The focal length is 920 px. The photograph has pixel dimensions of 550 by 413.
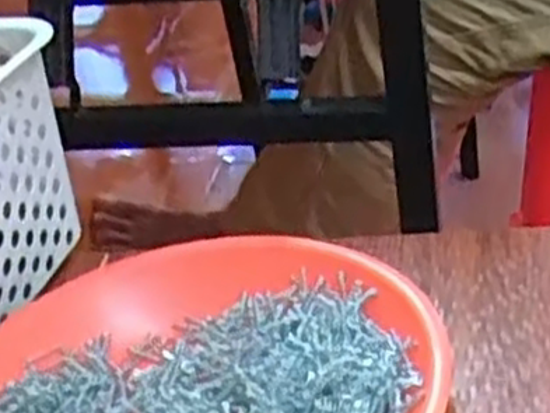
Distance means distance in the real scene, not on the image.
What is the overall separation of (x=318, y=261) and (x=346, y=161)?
0.491 metres

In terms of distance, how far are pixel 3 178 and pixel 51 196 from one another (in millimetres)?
42

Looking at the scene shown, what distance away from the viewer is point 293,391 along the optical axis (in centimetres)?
35.3

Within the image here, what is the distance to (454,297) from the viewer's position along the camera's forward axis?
0.429 m

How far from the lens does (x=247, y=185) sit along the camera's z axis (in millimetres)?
979

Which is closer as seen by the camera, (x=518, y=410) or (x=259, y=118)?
(x=518, y=410)

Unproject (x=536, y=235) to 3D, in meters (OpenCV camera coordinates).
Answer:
(0.132, 0.015, 0.450)

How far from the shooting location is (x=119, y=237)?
1158mm

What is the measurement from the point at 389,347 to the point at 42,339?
0.502 ft

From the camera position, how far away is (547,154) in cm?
84.8

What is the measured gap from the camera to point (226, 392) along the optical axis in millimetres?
368

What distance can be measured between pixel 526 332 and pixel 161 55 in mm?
1407

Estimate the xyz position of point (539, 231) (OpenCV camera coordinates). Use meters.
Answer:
(0.133, 0.013, 0.450)

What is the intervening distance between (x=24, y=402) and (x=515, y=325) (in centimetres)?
20.7

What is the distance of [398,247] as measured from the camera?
46.4 cm

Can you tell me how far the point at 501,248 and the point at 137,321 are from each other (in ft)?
0.579

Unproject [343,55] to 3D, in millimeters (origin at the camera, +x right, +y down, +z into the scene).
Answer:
(63, -135, 830)

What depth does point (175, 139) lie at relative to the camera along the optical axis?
0.702 metres

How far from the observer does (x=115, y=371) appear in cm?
40.6

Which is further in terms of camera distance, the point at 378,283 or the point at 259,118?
the point at 259,118
